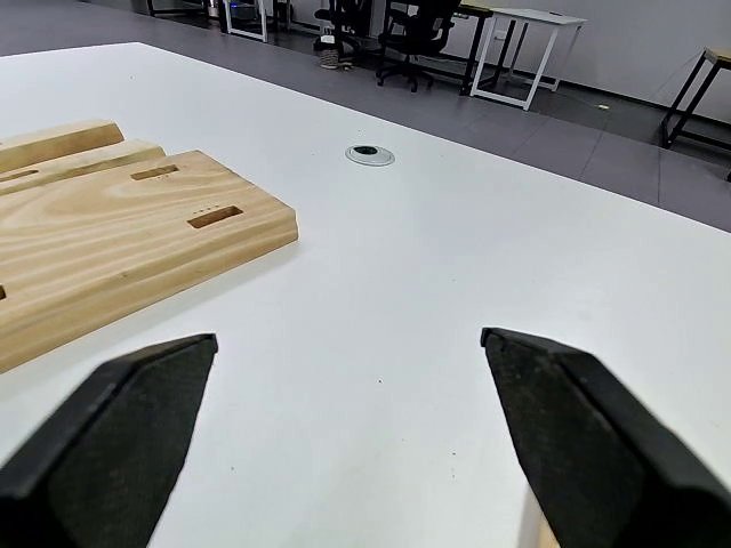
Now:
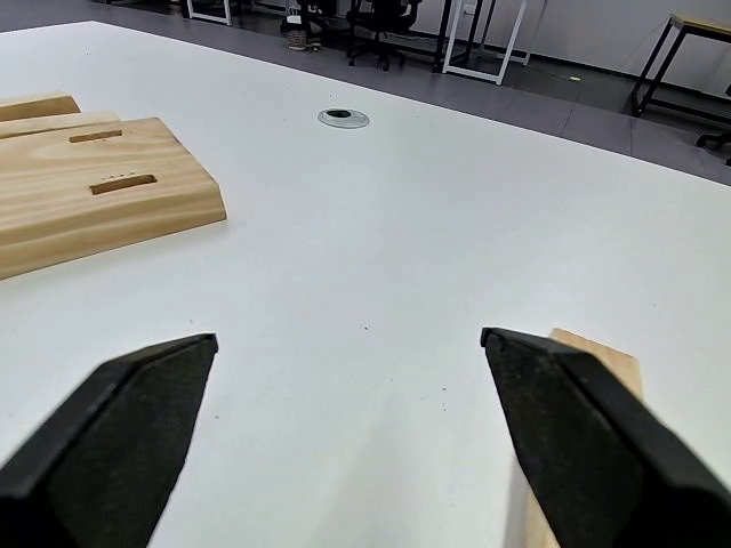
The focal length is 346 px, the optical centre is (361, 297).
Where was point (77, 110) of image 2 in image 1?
[121, 138]
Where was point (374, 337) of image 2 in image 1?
[386, 391]
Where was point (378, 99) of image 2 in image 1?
[404, 136]
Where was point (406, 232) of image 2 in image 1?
[423, 279]
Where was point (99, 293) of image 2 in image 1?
[129, 329]
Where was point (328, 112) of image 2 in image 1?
[355, 148]
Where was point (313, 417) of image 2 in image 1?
[322, 473]
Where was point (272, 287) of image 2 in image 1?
[291, 331]
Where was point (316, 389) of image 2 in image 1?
[327, 444]
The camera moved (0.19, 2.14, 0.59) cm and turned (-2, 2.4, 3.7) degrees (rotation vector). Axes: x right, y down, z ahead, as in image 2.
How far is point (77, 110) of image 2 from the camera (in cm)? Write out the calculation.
Match in image 1: (121, 138)
Lens distortion: small
Corrected for the turn = (121, 138) rotated by (2, -2.4, -3.7) degrees = (84, 135)
Parallax in y = 135 - 110 = 25 px
Pixels from centre = 135 - 297 = -162 px
Depth = (focal length × move down - pixels from centre × move ahead) / parallax = (346 × 2.14 - (-162) × 0.59) / 25 = (740.44 - (-95.58)) / 25 = 836.02 / 25 = 33.4 cm
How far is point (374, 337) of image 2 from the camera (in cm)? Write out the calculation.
Match in image 1: (386, 391)
Lens distortion: small
Corrected for the turn = (386, 391) rotated by (2, -2.4, -3.7) degrees = (377, 377)
Parallax in y = 377 - 337 = 40 px
Pixels from centre = 377 - 297 = 80 px
Depth = (focal length × move down - pixels from centre × move ahead) / parallax = (346 × 2.14 - 80 × 0.59) / 40 = (740.44 - 47.2) / 40 = 693.24 / 40 = 17.3 cm
